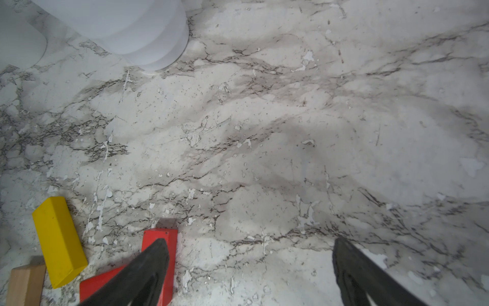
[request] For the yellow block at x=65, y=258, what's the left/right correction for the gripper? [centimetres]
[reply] 19.2 centimetres left
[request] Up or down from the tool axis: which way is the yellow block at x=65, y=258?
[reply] down
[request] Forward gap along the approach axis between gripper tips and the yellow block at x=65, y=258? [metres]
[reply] 0.051 metres
